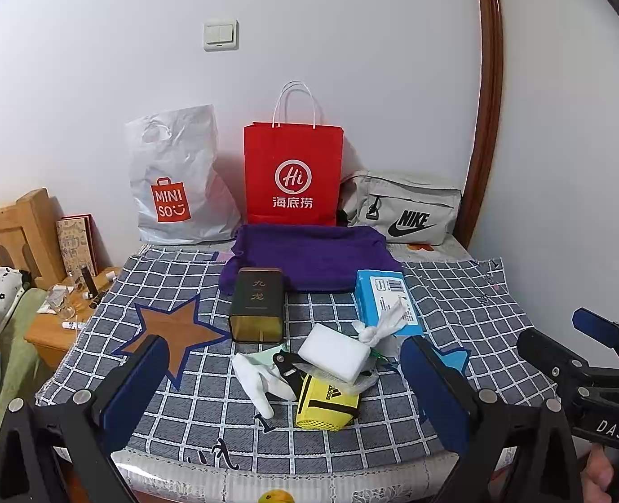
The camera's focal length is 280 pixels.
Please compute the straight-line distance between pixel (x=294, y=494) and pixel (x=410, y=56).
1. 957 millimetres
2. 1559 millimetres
1.
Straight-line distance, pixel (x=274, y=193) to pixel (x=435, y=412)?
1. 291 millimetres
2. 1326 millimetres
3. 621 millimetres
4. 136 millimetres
3.
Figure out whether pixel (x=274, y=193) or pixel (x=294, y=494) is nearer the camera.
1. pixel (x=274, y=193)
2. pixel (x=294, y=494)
2.
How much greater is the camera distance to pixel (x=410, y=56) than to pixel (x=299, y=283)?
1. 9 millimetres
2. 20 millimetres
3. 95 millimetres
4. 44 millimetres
3.
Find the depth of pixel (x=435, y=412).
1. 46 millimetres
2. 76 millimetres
2.
